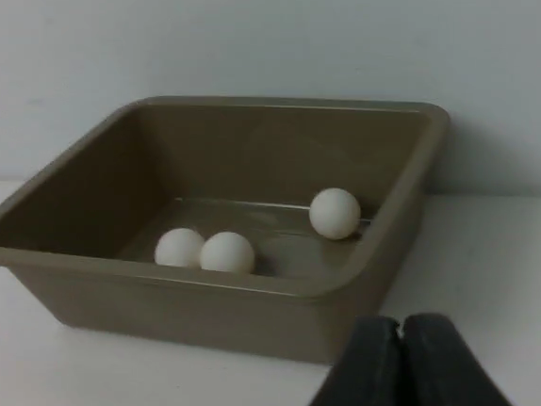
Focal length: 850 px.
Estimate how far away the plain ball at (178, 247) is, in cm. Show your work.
Actual size ≈ 3.3 cm
Edges: (156, 245), (201, 249)
Size in pixels = √((201 - 156)² + (249 - 245)²) = 45 px
Distance from the camera = focal length × actual size / size in pixels = 850 × 3.3 / 45 = 62.3 cm
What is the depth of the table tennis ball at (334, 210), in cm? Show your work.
Actual size ≈ 4.0 cm
Edges: (334, 187), (334, 239)
Size in pixels = 239 - 187 = 52 px
Distance from the camera = focal length × actual size / size in pixels = 850 × 4.0 / 52 = 65.4 cm
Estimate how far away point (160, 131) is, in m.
0.743
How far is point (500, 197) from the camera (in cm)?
69.3
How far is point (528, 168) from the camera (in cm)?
67.8
